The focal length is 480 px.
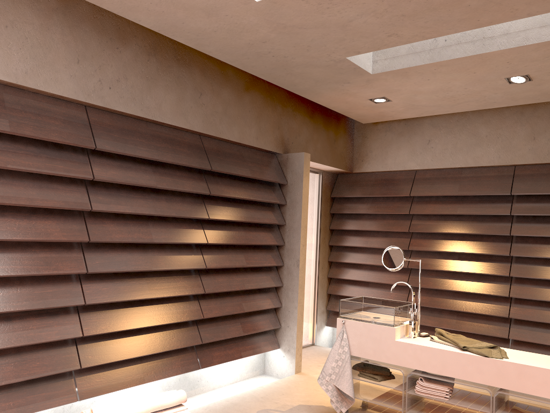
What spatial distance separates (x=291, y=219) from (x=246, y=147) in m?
0.78

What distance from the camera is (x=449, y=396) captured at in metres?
2.79

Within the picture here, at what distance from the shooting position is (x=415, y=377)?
303cm

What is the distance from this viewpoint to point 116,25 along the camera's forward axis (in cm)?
312

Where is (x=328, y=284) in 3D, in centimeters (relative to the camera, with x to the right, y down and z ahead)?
(64, 93, 564)

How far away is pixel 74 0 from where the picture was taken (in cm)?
289

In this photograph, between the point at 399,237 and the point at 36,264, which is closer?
the point at 36,264

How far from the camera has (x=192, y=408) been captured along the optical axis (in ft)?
11.5

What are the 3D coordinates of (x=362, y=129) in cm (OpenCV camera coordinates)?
(102, -89, 555)

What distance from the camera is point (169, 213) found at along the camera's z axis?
337 cm

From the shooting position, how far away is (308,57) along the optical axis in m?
3.38

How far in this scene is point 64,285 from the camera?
2823 mm

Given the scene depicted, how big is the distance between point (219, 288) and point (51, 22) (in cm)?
216

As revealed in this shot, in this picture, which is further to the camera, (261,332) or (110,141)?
(261,332)

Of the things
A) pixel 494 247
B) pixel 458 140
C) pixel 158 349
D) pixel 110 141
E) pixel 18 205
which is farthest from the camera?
pixel 458 140

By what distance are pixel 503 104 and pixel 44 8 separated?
3728mm

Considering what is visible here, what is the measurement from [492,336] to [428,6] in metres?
3.28

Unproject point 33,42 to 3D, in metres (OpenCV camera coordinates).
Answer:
(-1.37, -0.93, 2.70)

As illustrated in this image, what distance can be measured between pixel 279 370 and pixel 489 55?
310cm

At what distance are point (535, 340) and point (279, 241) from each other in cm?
245

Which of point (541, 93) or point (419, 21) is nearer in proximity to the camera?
point (419, 21)

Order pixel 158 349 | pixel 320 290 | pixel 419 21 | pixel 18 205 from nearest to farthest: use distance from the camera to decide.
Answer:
pixel 18 205, pixel 419 21, pixel 158 349, pixel 320 290

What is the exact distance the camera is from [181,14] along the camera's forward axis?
2.80 metres
